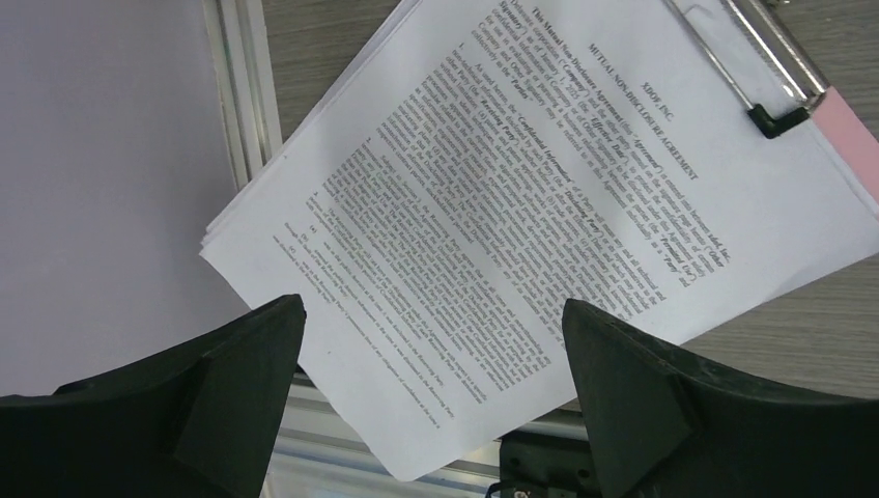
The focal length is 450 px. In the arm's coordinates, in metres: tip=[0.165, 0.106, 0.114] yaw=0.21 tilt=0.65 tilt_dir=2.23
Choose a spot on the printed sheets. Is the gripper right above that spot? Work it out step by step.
Printed sheets: at (498, 208)
Going straight down, the gripper lands at: (491, 233)
Error right in the image ≈ 0.003 m
Error up in the image ≈ 0.015 m
Image right, in the arm's axes = (cos(yaw), sin(yaw)) = (cos(0.21), sin(0.21)) = (0.978, 0.208)
Image up, in the arm's axes = (-sin(yaw), cos(yaw)) = (-0.208, 0.978)
Move = error right × image right + error up × image up = 0.003 × (0.978, 0.208) + 0.015 × (-0.208, 0.978) = (0.000, 0.015) m
Target = tip + move = (0.165, 0.106) + (0.000, 0.015) = (0.165, 0.121) m
Distance to move = √(0.000² + 0.015²) = 0.015 m
Lined up (within 0.02 m)? 0.015 < 0.02, so yes
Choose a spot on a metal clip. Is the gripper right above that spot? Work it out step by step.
Metal clip: at (786, 58)
Going straight down, the gripper lands at: (491, 233)
Error right in the image ≈ 0.118 m
Error up in the image ≈ 0.083 m
Image right, in the arm's axes = (cos(yaw), sin(yaw)) = (cos(0.21), sin(0.21)) = (0.978, 0.208)
Image up, in the arm's axes = (-sin(yaw), cos(yaw)) = (-0.208, 0.978)
Move = error right × image right + error up × image up = 0.118 × (0.978, 0.208) + 0.083 × (-0.208, 0.978) = (0.098, 0.106) m
Target = tip + move = (0.165, 0.106) + (0.098, 0.106) = (0.263, 0.212) m
Distance to move = √(0.098² + 0.106²) = 0.144 m
Lined up (within 0.02 m)? 0.144 ≥ 0.02, so no
